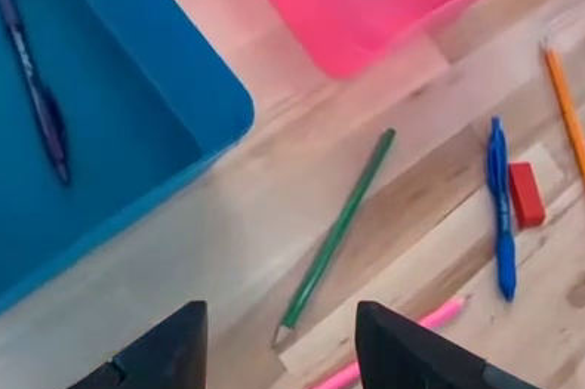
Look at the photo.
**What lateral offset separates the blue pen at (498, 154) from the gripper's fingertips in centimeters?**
right 18.0 cm

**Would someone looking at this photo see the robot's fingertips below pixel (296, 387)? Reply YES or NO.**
NO

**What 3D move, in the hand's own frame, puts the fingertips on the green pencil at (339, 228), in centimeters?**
right 5.0 cm, down 4.3 cm, forward 20.2 cm

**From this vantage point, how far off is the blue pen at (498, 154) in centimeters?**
~36.1 cm

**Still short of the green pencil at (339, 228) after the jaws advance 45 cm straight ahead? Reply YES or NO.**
NO

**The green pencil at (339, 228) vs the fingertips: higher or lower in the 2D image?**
higher

